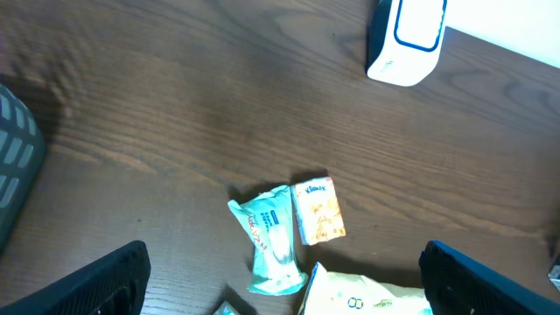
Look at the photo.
1. how far do I still have to push forward to be even with the cream snack bag located at (318, 209)
I need it in inches. Round it.
8
2. For the next grasp on the green packet located at (263, 214), shift left or shift right?
left
3. Which way must you shift to be aligned with the cream snack bag located at (318, 209): left or right?
right
4. Forward gap along the gripper's pointing direction between gripper tips and the green packet located at (263, 214)? I need it in inches. Round it.
7
